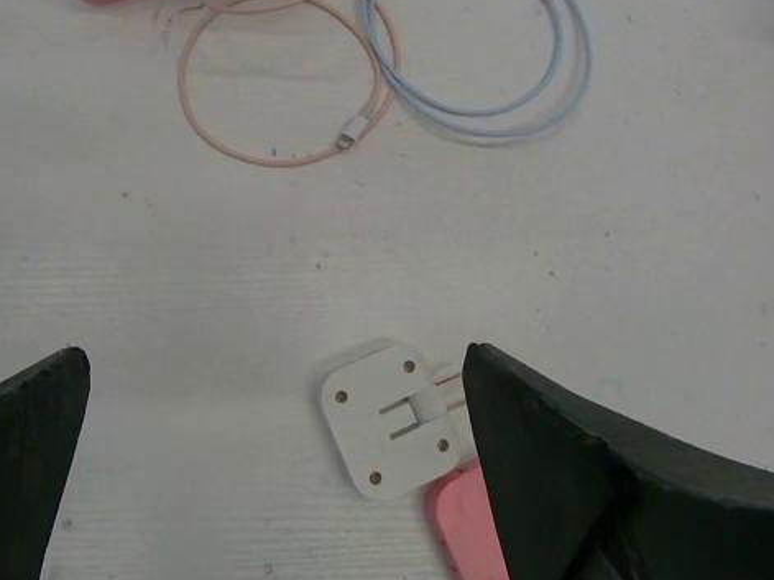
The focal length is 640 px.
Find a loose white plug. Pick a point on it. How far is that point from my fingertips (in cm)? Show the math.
Where the fingertips would meet: pixel (277, 354), depth ≈ 14.8 cm
Loose white plug: pixel (393, 416), depth ≈ 29.8 cm
Forward = object depth - fingertip depth = 29.8 - 14.8 = 15.0 cm
Right of the fingertips ≈ 4.6 cm
Down from the fingertips ≈ 5.4 cm
Straight-line distance = sqrt(forward^2 + right^2 + down^2) = sqrt(15.0^2 + 4.6^2 + 5.4^2) = 16.6 cm
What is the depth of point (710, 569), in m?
0.06
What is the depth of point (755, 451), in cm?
33.9
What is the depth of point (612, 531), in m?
0.08
